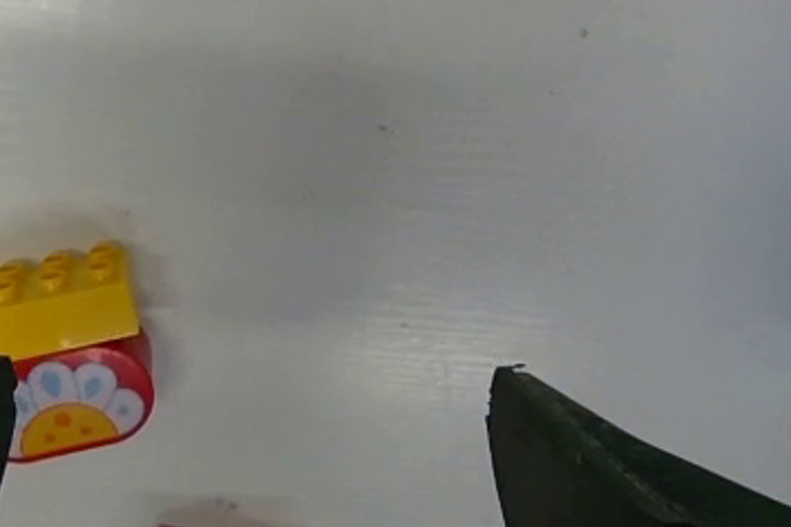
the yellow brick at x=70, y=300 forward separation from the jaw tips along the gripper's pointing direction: 9.2 centimetres
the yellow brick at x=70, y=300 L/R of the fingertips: left
